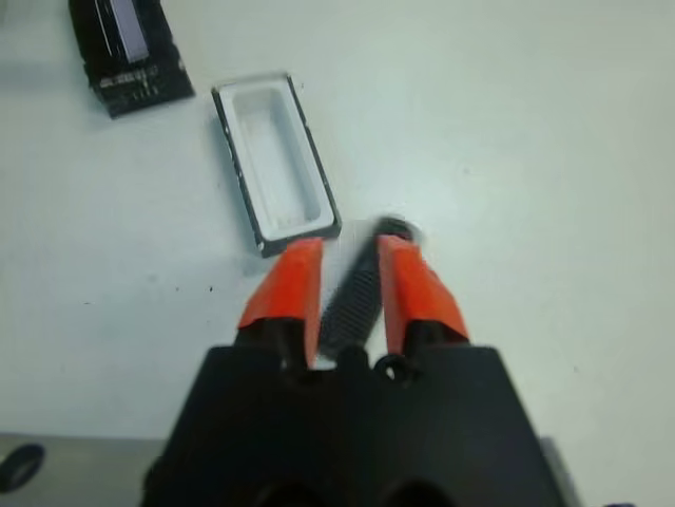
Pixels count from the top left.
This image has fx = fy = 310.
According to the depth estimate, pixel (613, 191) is 237 millimetres from the camera.
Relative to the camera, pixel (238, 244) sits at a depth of 190 millimetres.
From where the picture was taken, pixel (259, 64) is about 221 millimetres away.
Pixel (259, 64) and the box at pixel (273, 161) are 77 millimetres apart.
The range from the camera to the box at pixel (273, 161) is 204 millimetres.
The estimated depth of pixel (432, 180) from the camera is 219 millimetres.
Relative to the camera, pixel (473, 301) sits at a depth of 202 millimetres.
